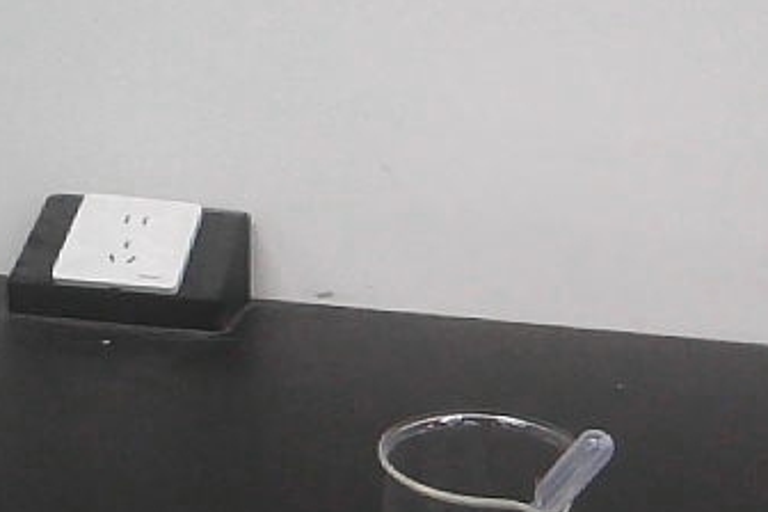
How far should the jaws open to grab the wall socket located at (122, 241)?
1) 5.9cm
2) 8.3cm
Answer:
2
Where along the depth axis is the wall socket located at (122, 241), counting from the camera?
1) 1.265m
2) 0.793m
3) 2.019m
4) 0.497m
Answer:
2
